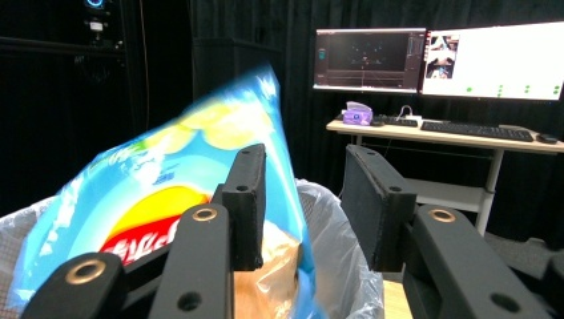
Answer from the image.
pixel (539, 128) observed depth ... 1.58m
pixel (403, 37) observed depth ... 1.59m
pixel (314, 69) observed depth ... 1.86m
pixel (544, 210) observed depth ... 1.74m
